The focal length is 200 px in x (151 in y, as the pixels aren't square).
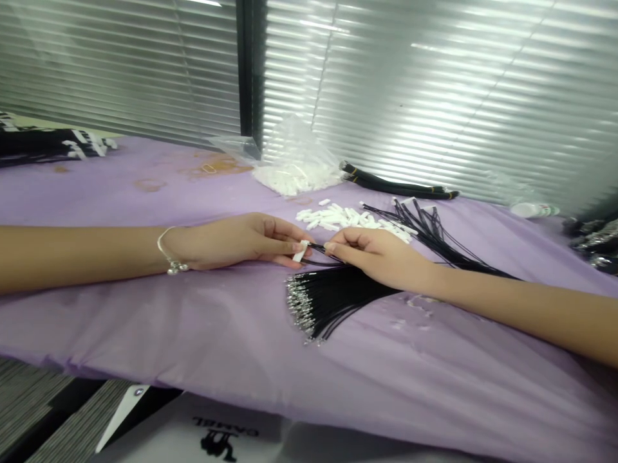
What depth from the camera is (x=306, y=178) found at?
0.447 metres

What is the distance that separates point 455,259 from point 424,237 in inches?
2.34

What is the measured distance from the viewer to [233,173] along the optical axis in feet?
1.518

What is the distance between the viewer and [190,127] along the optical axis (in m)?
0.602

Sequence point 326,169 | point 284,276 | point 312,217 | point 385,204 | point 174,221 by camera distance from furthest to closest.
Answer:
point 326,169, point 385,204, point 312,217, point 174,221, point 284,276

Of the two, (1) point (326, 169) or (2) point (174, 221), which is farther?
(1) point (326, 169)

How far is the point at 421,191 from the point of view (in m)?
0.538

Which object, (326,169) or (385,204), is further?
(326,169)

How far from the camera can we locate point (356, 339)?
0.529 feet

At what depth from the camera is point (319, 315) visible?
0.174 meters

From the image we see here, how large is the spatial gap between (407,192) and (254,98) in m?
0.495

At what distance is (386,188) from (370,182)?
4.6 centimetres

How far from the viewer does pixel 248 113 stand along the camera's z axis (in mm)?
522

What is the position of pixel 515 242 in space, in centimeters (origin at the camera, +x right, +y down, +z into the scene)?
(38.3, 2.6, 36.0)

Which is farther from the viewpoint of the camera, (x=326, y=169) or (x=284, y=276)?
(x=326, y=169)

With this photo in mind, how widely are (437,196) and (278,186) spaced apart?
16.88 inches

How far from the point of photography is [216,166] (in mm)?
486

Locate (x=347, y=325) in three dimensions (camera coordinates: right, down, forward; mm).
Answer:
(33, 107, 172)

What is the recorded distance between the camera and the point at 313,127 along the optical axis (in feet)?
1.789

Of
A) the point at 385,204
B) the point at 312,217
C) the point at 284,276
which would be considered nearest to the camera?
the point at 284,276

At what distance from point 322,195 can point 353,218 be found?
0.406ft

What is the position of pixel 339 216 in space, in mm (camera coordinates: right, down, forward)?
(51, -34, 337)

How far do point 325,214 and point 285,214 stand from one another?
6.6 centimetres
